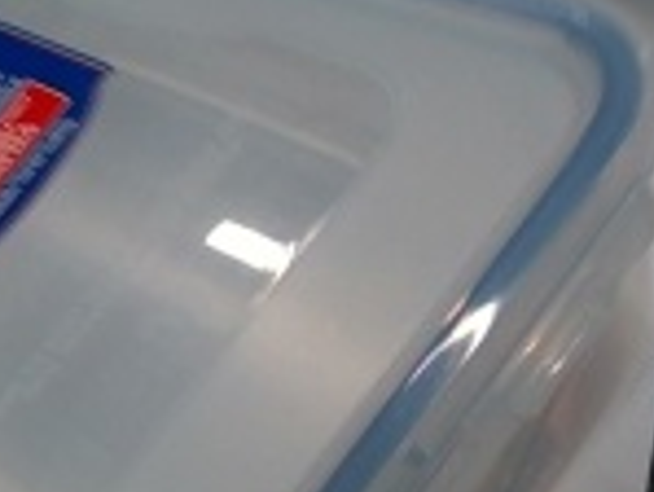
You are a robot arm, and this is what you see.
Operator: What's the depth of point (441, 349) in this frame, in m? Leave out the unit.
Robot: 0.111
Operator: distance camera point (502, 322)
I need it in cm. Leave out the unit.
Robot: 11.2
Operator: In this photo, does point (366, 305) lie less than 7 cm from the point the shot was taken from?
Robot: no
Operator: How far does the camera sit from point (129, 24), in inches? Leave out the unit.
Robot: 6.3
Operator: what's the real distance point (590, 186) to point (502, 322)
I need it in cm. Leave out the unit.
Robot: 1.9
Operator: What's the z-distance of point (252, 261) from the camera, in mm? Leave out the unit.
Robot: 126
